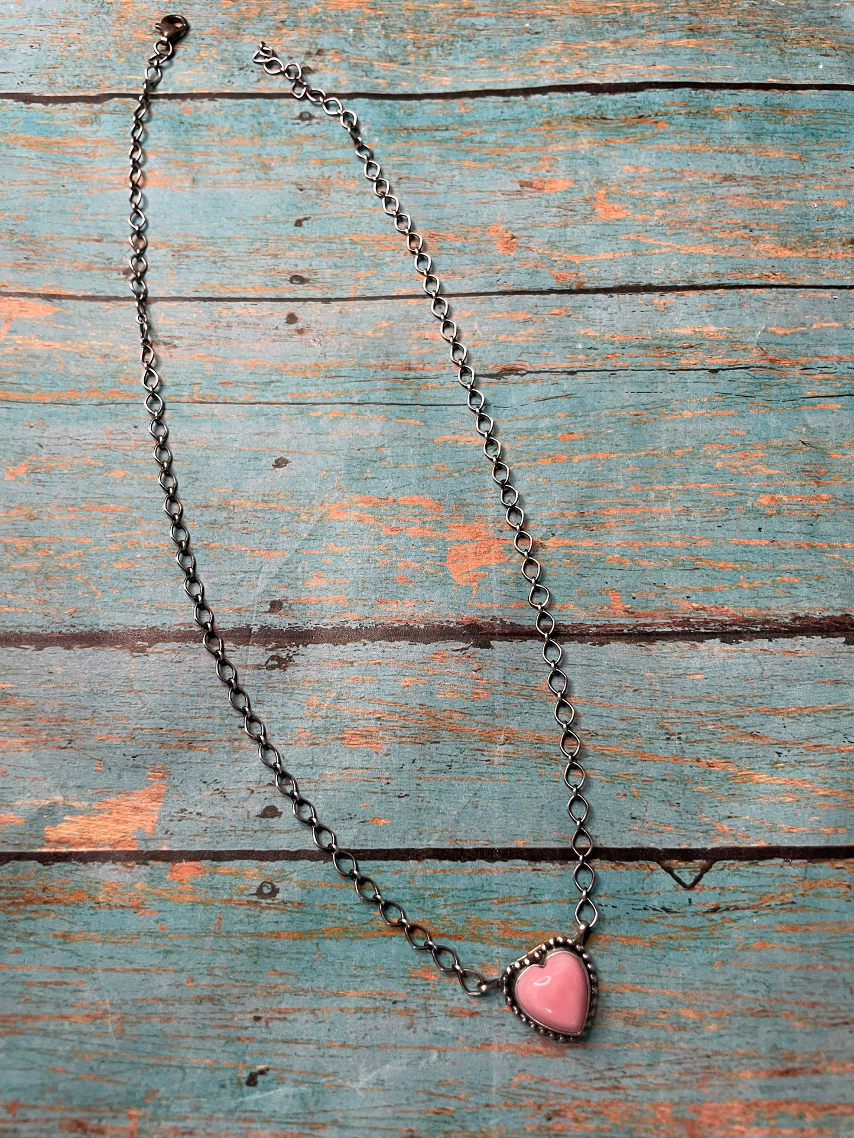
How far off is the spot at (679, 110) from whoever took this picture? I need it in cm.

~36.4 centimeters

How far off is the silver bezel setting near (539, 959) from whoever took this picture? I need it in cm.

~27.9 centimeters

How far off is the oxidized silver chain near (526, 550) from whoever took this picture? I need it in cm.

~32.0 centimeters

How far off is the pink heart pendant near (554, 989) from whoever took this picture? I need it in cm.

~27.4 centimeters

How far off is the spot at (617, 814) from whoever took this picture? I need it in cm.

~29.3 centimeters

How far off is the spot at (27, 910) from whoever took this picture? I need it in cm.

~28.7 centimeters

